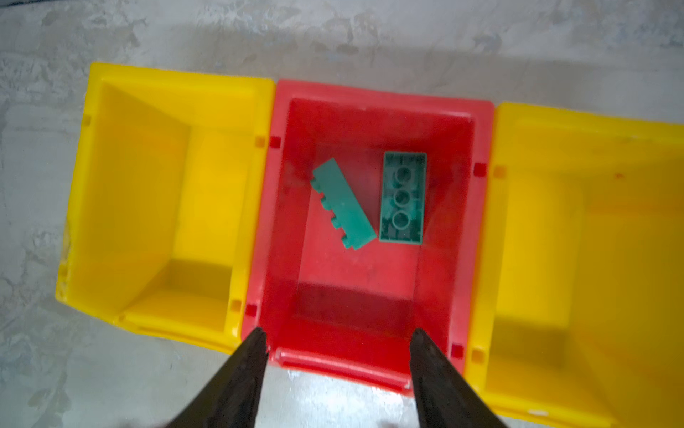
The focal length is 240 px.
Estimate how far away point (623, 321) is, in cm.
15.2
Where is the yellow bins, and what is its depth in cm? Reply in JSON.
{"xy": [177, 77], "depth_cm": 14.4}
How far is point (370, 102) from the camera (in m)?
0.13
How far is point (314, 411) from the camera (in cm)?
20.9
